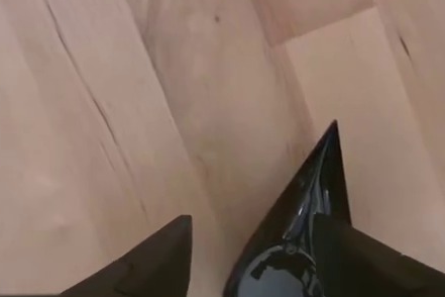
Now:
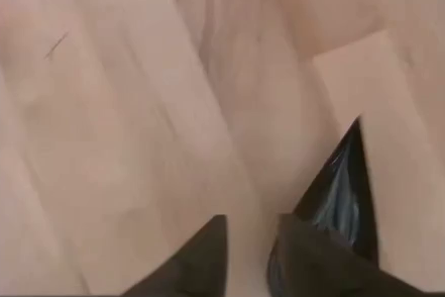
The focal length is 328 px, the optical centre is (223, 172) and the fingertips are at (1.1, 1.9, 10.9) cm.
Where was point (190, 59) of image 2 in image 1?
[132, 43]
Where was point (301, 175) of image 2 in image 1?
[267, 187]
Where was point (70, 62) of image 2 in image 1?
out of view
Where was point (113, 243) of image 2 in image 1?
[41, 265]
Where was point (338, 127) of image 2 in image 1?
[312, 129]
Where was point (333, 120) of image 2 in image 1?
[306, 119]
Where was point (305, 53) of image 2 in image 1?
[274, 36]
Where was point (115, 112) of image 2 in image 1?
[41, 109]
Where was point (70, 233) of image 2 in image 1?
out of view
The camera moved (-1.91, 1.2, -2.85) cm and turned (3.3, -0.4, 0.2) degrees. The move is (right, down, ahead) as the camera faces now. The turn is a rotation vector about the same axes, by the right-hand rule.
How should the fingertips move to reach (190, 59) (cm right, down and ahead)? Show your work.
Same point in image 1: (132, 43)
Lens distortion: small
With the camera's turn undone = (132, 43) rotated by (-3.3, 0.4, -0.2) degrees = (136, 65)
Shift in x = 136 - 190 = -54 px
Pixels from centre = 136 - 223 = -87 px
Depth = (focal length * move right - pixels from centre * move ahead) / shift = (328 * (-1.91) - (-87) * (-2.85)) / (-54) = (-626.48 - 247.95) / (-54) = -874.43 / (-54) = 16.2 cm
Right of the camera = (x - centre x) * depth / focal length = (190 - 223) * 16.2 / 328 = -1.6 cm
Down from the camera = (y - centre y) * depth / focal length = (59 - 172) * 16.2 / 328 = -5.6 cm
Offset = (right, down, depth) - fingertips = (-1.6, -5.6, 16.2) - (1.1, 1.9, 10.9) = (-2.7, -7.5, 5.3) cm
Between the fingers? no
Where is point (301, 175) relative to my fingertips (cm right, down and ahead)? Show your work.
Same point in image 1: (267, 187)
Lens distortion: small
With the camera's turn undone = (267, 187) rotated by (-3.3, 0.4, -0.2) degrees = (270, 206)
Shift in x = 270 - 301 = -31 px
Pixels from centre = 270 - 223 = 47 px
Depth = (focal length * move right - pixels from centre * move ahead) / shift = (328 * (-1.91) - 47 * (-2.85)) / (-31) = (-626.48 - (-133.95)) / (-31) = -492.53 / (-31) = 15.9 cm
Right of the camera = (x - centre x) * depth / focal length = (301 - 223) * 15.9 / 328 = 3.8 cm
Down from the camera = (y - centre y) * depth / focal length = (175 - 172) * 15.9 / 328 = 0.1 cm
Offset = (right, down, depth) - fingertips = (3.8, 0.1, 15.9) - (1.1, 1.9, 10.9) = (2.7, -1.8, 5.0) cm
Between the fingers? no
